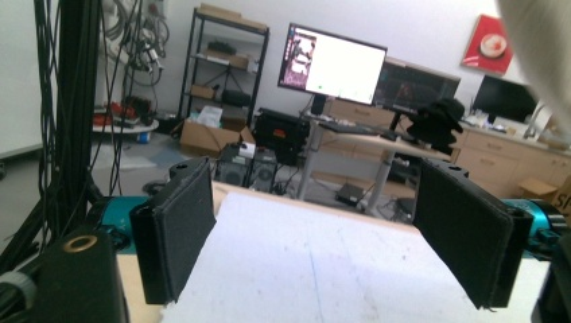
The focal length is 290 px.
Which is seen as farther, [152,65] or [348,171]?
[152,65]

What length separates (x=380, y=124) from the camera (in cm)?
267.2

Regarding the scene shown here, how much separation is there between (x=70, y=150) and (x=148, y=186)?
2.936ft

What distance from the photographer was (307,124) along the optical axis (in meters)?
2.813

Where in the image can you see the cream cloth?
(538, 41)

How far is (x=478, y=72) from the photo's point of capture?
3.117 metres

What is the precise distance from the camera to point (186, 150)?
8.570ft

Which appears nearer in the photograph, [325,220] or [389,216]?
[325,220]

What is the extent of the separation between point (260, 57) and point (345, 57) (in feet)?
4.507

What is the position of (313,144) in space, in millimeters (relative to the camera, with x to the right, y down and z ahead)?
(182, -112, 1945)

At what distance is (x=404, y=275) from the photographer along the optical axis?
37.9 cm

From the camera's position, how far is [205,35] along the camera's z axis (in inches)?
118.22

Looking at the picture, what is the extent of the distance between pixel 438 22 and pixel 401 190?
176.9cm

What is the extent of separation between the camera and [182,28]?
9.604ft

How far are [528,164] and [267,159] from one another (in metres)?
2.607

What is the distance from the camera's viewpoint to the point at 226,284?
0.286 m

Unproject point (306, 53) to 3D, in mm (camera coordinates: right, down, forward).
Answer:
(122, -638, 1720)

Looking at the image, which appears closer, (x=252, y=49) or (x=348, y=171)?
(x=348, y=171)
